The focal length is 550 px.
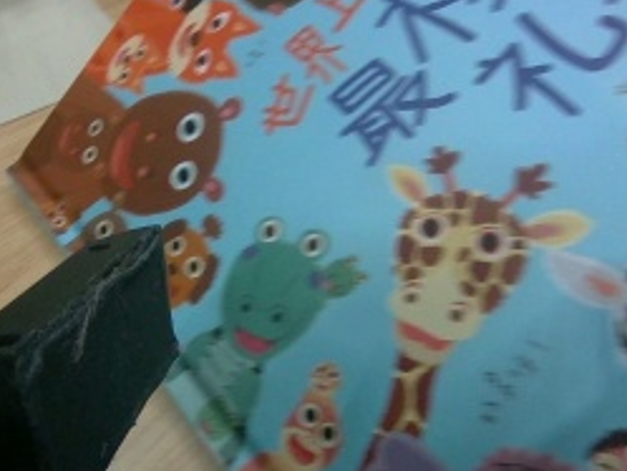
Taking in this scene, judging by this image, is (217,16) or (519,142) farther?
(217,16)

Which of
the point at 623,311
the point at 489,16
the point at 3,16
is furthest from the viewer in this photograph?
the point at 3,16

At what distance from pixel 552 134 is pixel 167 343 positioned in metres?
0.095

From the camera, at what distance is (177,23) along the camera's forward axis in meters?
0.192

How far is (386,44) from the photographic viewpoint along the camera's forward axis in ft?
0.491

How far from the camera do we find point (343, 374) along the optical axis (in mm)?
134

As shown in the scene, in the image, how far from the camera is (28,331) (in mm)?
65

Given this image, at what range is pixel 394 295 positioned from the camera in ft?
0.432

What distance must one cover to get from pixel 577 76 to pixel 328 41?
70mm

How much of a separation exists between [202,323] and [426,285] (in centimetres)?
6.7

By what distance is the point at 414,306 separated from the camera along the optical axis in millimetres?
128

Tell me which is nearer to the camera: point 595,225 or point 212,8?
point 595,225

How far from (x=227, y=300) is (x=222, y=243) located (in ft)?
0.056

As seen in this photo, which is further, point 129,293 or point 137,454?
point 137,454

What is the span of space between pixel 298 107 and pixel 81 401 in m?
0.108

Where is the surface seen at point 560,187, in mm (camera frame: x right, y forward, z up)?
(56, 119, 11)

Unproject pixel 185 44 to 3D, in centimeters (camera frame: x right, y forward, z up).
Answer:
(-4.3, 18.8, 6.4)

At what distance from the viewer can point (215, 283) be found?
159mm

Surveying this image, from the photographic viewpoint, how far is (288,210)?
152mm

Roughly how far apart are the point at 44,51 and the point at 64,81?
0.028m

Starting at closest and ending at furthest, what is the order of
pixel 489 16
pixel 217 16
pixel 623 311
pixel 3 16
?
pixel 623 311 → pixel 489 16 → pixel 217 16 → pixel 3 16

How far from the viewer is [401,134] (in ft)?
0.461

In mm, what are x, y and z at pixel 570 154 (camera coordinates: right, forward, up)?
(59, 120, 18)
